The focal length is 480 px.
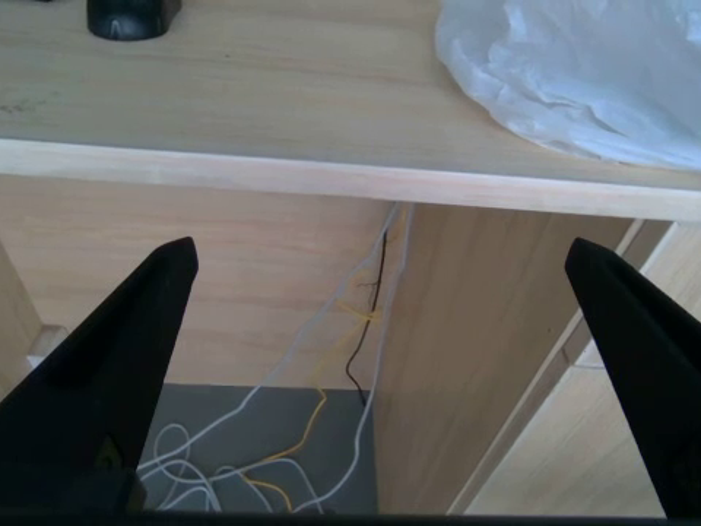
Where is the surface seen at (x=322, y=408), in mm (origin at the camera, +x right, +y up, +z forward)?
(-66, -349, 1142)

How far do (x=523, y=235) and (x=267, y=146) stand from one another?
27.9 centimetres

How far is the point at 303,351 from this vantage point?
1.075 metres

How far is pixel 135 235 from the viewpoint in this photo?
2.819ft

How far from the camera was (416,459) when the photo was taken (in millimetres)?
738

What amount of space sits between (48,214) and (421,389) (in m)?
0.691

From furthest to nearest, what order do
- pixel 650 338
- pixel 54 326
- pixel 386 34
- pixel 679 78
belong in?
1. pixel 54 326
2. pixel 386 34
3. pixel 679 78
4. pixel 650 338

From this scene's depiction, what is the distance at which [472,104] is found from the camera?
292 mm

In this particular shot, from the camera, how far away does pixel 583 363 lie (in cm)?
34.6

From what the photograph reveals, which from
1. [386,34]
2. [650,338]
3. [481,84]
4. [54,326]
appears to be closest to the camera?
[650,338]

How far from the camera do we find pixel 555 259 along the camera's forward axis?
37.1 cm

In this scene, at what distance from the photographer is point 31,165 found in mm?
218

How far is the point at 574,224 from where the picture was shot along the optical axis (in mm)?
349

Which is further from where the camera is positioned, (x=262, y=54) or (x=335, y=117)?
(x=262, y=54)

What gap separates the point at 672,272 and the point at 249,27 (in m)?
0.340

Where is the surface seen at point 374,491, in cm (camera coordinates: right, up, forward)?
(5.4, -50.2, 103.9)

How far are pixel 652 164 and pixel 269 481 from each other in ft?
3.297

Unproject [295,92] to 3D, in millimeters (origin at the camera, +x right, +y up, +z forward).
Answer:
(-32, 101, 283)

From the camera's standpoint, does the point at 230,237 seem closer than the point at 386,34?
No

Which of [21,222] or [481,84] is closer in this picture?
[481,84]

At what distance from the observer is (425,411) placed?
0.705 metres

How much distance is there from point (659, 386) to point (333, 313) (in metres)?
0.908

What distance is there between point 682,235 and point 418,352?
52.9 centimetres
